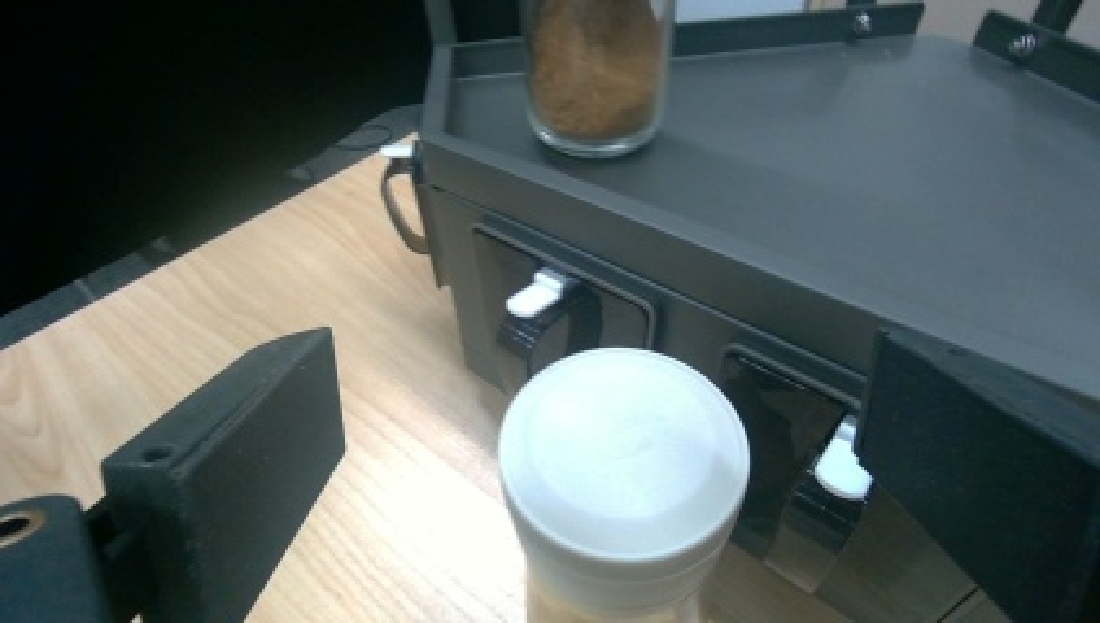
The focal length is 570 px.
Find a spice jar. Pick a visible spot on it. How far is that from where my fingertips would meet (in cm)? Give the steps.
Where the fingertips would meet: pixel (593, 345), depth ≈ 11.2 cm
Spice jar: pixel (597, 40), depth ≈ 21.7 cm
Forward = object depth - fingertip depth = 21.7 - 11.2 = 10.5 cm
Right of the fingertips ≈ 1.0 cm
Down from the fingertips ≈ -11.1 cm
Distance = sqrt(forward^2 + right^2 + down^2) = sqrt(10.5^2 + 1.0^2 + (-11.1)^2) = 15.3 cm
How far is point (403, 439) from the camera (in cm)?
35.2
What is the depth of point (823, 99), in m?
0.303
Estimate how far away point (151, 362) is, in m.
0.412
